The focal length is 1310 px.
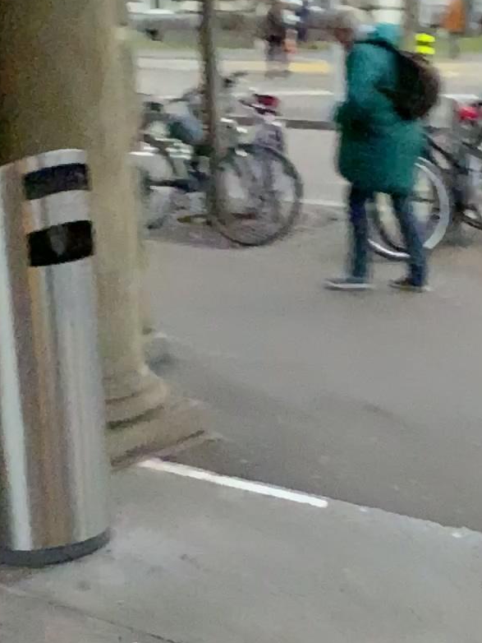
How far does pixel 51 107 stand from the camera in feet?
13.0

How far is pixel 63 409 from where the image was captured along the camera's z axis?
3.39 meters

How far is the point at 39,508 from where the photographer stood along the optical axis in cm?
341

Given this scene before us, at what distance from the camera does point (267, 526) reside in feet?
11.7
